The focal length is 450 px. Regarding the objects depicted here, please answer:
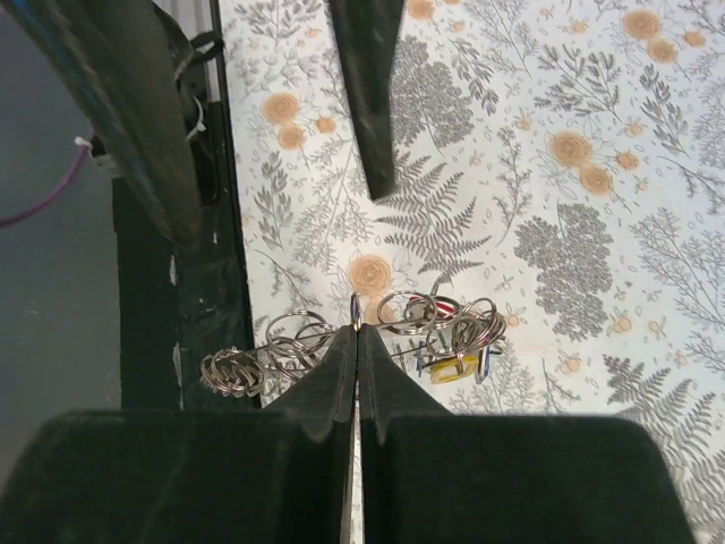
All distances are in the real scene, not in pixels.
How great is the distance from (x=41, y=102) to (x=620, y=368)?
2.198ft

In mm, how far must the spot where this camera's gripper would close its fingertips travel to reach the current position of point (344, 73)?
89

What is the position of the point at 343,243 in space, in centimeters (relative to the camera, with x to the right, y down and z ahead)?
(-1.8, -3.2, 42.8)

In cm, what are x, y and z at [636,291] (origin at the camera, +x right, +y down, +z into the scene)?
(24.3, 1.3, 39.3)

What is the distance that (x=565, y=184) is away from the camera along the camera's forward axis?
0.430 m

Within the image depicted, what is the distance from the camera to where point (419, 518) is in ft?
0.096

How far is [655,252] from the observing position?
40.3cm

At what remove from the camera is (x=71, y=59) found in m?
0.075

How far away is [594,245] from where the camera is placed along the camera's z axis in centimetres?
40.9

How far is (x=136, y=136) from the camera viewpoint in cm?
8.3

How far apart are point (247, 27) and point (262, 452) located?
0.592 meters

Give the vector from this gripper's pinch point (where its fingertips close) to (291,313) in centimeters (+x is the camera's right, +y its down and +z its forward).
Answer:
(-6.4, 1.4, 26.0)

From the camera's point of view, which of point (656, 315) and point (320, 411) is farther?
point (656, 315)

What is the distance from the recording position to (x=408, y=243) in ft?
1.387

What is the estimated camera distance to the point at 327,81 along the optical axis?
19.23 inches

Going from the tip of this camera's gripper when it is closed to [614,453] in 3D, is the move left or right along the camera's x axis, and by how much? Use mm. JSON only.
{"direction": "right", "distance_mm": 19}

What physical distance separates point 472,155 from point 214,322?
300 mm

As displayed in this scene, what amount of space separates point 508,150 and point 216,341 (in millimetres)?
339

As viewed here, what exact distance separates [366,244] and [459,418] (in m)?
0.394

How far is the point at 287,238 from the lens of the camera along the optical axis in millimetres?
434

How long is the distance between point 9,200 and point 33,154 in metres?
0.057

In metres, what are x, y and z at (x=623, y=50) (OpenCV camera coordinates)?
(0.280, -0.243, 0.472)

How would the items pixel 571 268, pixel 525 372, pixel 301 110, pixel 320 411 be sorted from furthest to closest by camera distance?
pixel 301 110 > pixel 571 268 > pixel 525 372 > pixel 320 411

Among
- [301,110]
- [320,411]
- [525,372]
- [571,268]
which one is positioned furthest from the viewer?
[301,110]

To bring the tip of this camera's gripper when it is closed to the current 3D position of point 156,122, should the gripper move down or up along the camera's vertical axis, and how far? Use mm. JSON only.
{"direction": "up", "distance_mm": 50}

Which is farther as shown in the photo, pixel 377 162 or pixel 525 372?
pixel 525 372

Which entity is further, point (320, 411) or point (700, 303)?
point (700, 303)
